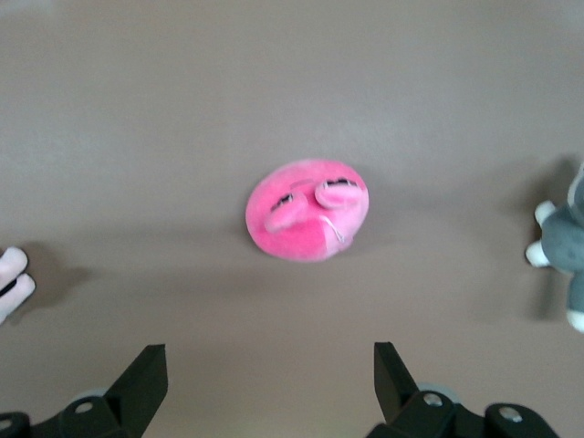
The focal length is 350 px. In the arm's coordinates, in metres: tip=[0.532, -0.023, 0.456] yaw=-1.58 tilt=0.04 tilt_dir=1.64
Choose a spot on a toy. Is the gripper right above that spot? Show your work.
Toy: pixel (301, 218)
Spot straight below the gripper: (296, 223)
Error right in the picture ≈ 0.011 m
Error up in the picture ≈ 0.022 m
Picture right, in the arm's axes = (cos(yaw), sin(yaw)) = (cos(-1.58), sin(-1.58)) = (-0.009, -1.000)
Picture up, in the arm's axes = (-sin(yaw), cos(yaw)) = (1.000, -0.009)
Move = error right × picture right + error up × picture up = 0.011 × (-0.009, -1.000) + 0.022 × (1.000, -0.009) = (0.022, -0.011) m
Target = tip + move = (0.532, -0.023) + (0.022, -0.011) = (0.554, -0.034) m
Distance to move = √(0.022² + (-0.011)²) = 0.025 m
Lined up (within 0.02 m)? 0.025 ≥ 0.02, so no
